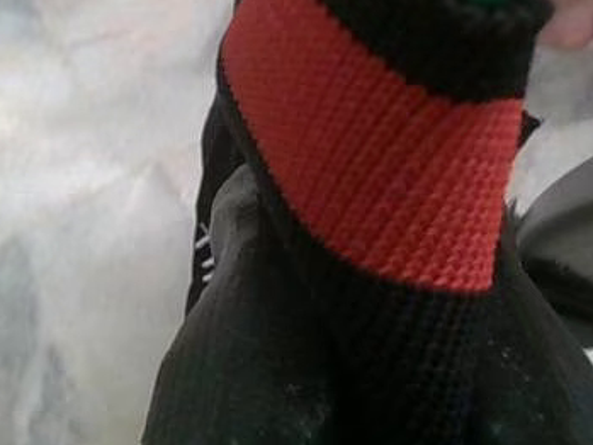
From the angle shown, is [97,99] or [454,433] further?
[97,99]

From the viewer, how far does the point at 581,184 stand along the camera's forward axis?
376mm

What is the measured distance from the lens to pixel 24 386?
2.358 feet

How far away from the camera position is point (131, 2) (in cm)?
86.5

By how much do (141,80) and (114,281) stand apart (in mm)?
251

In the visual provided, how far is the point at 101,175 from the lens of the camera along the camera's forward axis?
2.600ft

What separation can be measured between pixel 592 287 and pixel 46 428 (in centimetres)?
55.6

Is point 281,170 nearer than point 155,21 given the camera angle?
Yes

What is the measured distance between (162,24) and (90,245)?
301mm

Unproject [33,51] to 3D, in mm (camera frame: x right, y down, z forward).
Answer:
(-325, -210, 827)

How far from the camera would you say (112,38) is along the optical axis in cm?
84.7

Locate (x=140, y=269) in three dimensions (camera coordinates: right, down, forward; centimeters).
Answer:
(-17.5, 5.2, 77.1)

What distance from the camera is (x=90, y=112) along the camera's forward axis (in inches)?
32.04

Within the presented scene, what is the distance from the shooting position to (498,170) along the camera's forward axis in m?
0.060

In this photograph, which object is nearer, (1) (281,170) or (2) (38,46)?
(1) (281,170)

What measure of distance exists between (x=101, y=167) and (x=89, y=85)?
10.9cm

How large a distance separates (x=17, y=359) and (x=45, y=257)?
0.110 meters

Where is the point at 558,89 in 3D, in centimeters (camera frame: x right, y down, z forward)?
(34.9, -17.8, 89.9)

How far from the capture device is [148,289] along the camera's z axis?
76.7 centimetres

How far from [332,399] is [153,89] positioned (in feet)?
2.679

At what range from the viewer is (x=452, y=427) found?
58 mm
